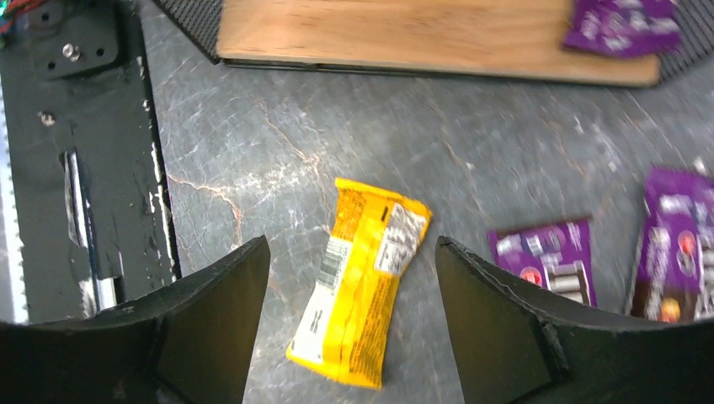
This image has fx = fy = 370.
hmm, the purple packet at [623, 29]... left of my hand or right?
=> right
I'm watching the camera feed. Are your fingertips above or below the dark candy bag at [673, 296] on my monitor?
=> above
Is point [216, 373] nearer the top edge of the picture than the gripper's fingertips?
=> no
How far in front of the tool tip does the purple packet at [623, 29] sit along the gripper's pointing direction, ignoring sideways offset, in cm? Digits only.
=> 12.6
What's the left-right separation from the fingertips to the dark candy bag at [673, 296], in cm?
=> right: 17.7
